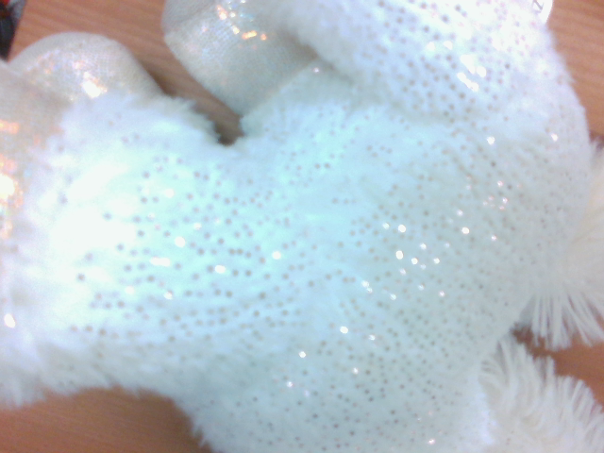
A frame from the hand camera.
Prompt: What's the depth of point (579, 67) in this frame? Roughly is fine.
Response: From the viewpoint of this photo, point (579, 67) is 14 cm away.

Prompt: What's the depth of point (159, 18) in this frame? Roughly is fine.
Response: From the viewpoint of this photo, point (159, 18) is 14 cm away.

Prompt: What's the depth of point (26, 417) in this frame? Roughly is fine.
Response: From the viewpoint of this photo, point (26, 417) is 14 cm away.

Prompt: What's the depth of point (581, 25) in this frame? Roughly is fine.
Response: From the viewpoint of this photo, point (581, 25) is 14 cm away.

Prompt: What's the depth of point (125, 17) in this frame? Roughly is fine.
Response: From the viewpoint of this photo, point (125, 17) is 14 cm away.

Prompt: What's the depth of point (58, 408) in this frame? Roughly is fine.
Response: From the viewpoint of this photo, point (58, 408) is 14 cm away.

